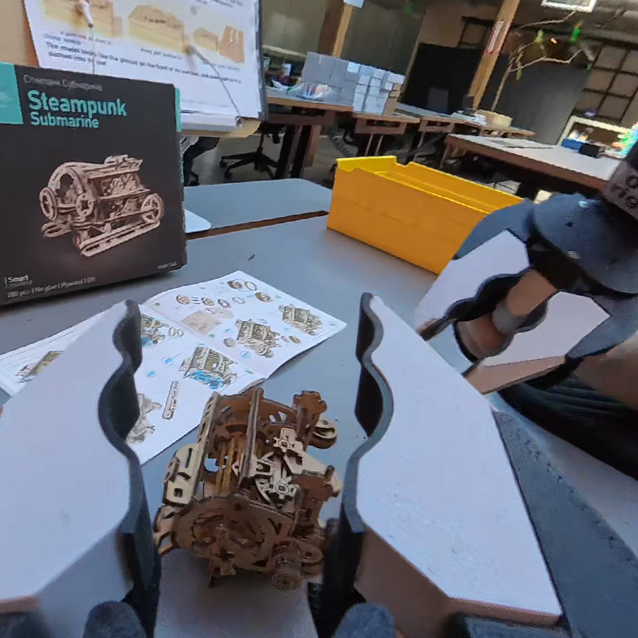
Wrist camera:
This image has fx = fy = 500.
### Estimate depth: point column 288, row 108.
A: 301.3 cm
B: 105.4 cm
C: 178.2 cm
A

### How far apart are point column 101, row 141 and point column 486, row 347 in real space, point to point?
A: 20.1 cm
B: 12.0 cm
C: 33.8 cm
C

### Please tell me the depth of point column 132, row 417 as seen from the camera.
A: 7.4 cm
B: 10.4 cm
B

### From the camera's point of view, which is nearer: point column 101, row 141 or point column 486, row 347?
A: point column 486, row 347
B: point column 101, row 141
A

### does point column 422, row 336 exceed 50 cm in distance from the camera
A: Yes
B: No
B

